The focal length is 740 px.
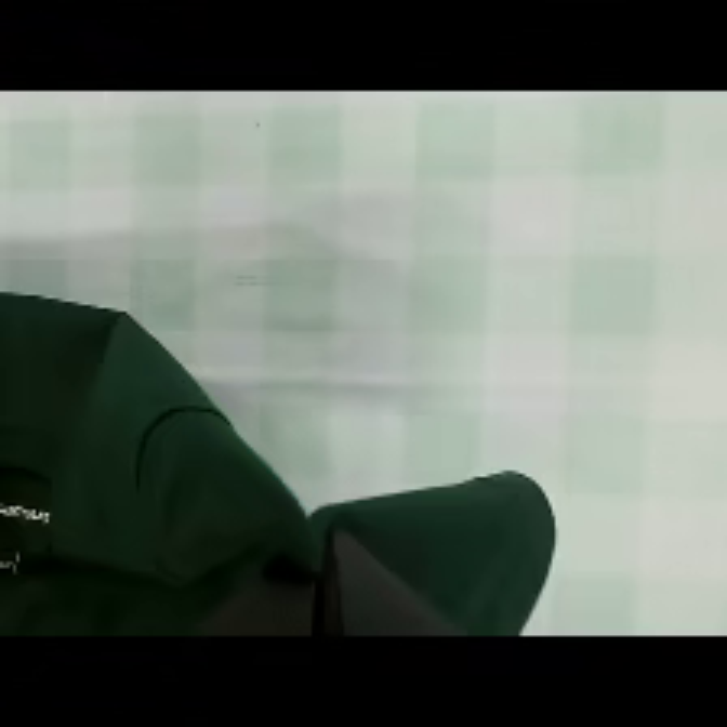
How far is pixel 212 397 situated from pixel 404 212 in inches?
5.66

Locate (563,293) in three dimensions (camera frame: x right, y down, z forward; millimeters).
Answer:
(123, -55, 371)

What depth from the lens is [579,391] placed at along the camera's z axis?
1.217ft

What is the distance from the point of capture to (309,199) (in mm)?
398

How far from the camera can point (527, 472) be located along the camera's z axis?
37.8 centimetres

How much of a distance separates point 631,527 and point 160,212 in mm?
299

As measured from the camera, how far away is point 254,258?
406 mm

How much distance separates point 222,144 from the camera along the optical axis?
407 millimetres

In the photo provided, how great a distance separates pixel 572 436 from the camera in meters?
0.373

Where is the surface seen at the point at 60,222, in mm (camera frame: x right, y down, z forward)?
(-147, -105, 430)

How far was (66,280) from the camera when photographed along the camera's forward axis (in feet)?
1.413

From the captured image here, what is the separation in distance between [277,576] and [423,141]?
29.1 cm

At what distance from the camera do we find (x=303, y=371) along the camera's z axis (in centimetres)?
40.3

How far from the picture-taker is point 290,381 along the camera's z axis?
0.405 metres

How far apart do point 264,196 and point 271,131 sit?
35mm

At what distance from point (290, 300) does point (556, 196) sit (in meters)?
0.145

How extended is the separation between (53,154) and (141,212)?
64 millimetres

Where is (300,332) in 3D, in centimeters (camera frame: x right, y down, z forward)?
(-0.8, -3.9, 40.2)
